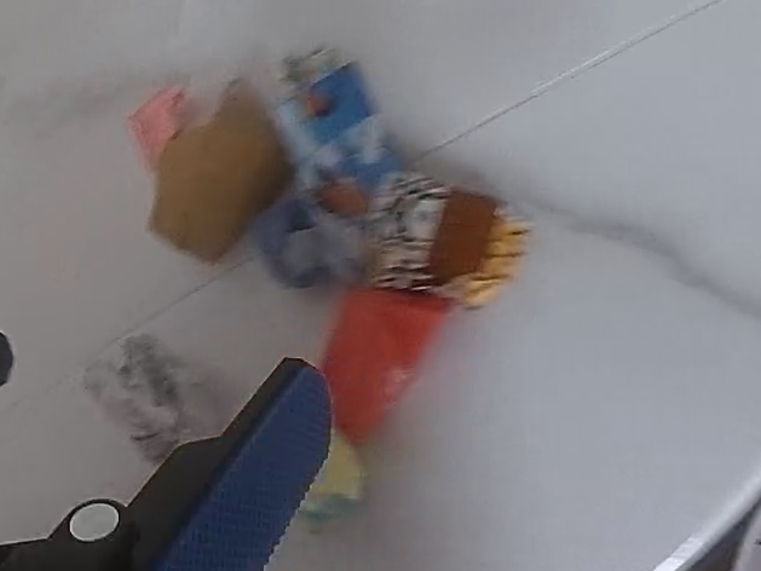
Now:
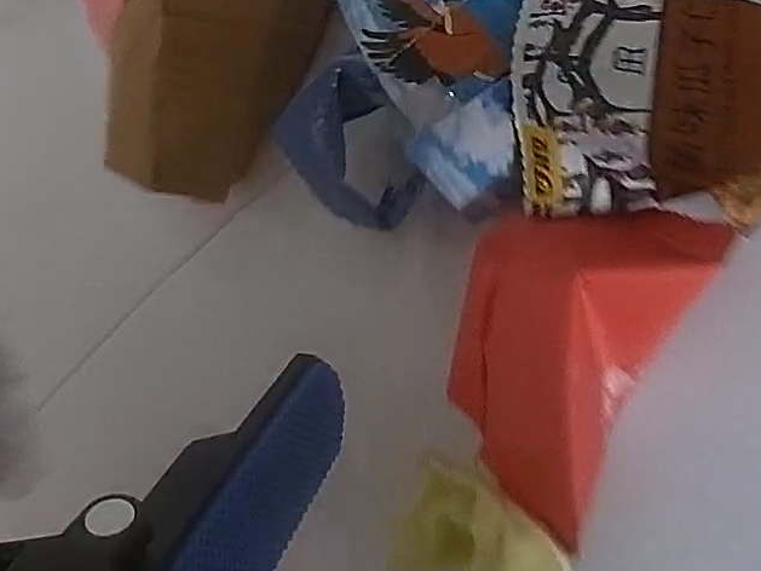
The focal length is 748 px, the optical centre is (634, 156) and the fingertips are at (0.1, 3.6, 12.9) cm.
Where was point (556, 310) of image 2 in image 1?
[374, 335]
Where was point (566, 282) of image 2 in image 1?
[380, 321]
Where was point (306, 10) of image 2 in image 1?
[275, 167]
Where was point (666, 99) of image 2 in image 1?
[439, 237]
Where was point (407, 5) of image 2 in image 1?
[329, 175]
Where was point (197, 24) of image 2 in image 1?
[216, 165]
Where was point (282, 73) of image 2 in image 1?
[257, 199]
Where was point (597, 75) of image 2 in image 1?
[408, 222]
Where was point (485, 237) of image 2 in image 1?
[346, 295]
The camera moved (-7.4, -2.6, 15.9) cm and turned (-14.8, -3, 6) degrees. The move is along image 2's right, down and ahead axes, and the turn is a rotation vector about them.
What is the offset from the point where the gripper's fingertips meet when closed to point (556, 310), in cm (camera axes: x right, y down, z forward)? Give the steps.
Same point in image 1: (374, 335)
Lens distortion: too large to triangulate
Depth by eye ≈ 14.5 cm
Right of the camera = (x - centre x) × depth / focal length = (556 - 634) × 14.5 / 748 = -1.5 cm
Down from the camera = (y - centre y) × depth / focal length = (310 - 156) × 14.5 / 748 = 3.0 cm
Offset = (right, down, depth) - fingertips = (-1.5, 3.0, 14.5) - (0.1, 3.6, 12.9) = (-1.6, -0.6, 1.6) cm
Is that point where the fingertips would close? no
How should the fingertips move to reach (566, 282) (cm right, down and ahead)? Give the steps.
Same point in image 1: (380, 321)
Lens distortion: too large to triangulate
Depth by eye ≈ 14.5 cm
Right of the camera = (x - centre x) × depth / focal length = (566 - 634) × 14.5 / 748 = -1.3 cm
Down from the camera = (y - centre y) × depth / focal length = (282 - 156) × 14.5 / 748 = 2.4 cm
Offset = (right, down, depth) - fingertips = (-1.3, 2.4, 14.5) - (0.1, 3.6, 12.9) = (-1.4, -1.2, 1.6) cm
Is that point where the fingertips would close? no
